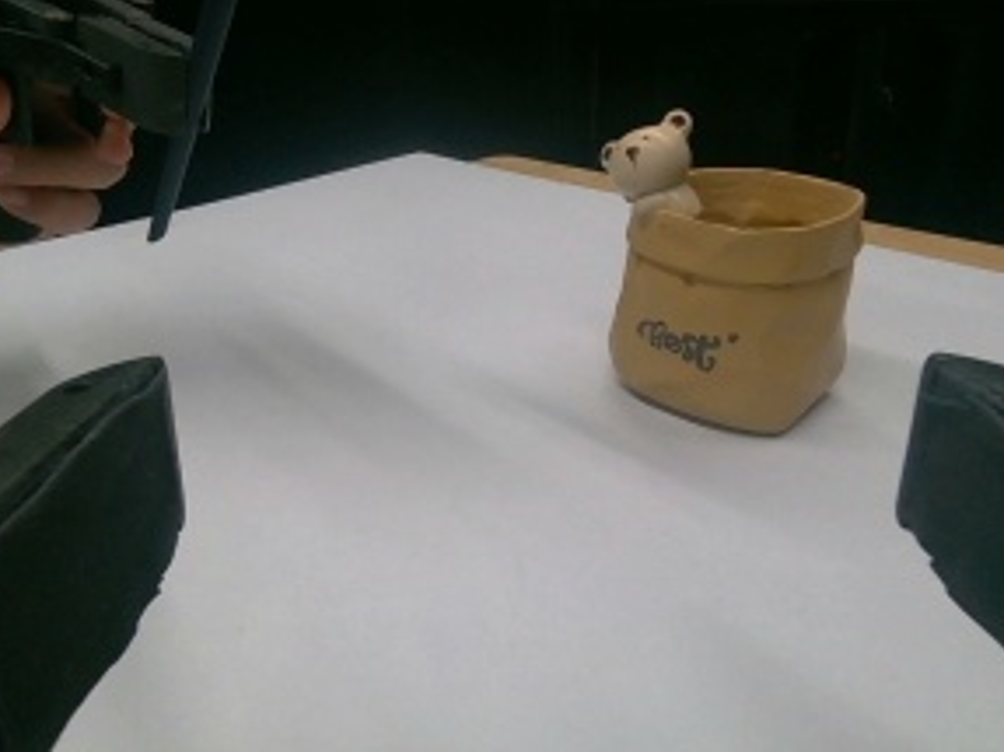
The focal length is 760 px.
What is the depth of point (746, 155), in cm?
164.4
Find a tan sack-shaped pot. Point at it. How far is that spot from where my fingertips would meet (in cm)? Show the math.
Where the fingertips would meet: pixel (527, 390), depth ≈ 11.2 cm
Tan sack-shaped pot: pixel (729, 320), depth ≈ 25.1 cm
Forward = object depth − fingertip depth = 25.1 − 11.2 = 13.9 cm
Right of the fingertips ≈ 7.8 cm
Down from the fingertips ≈ -1.3 cm
Total distance = √(forward² + right² + down²) = √(13.9² + 7.8² + (-1.3)²) = 16.0 cm
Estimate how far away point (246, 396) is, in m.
0.32
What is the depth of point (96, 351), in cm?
37.9
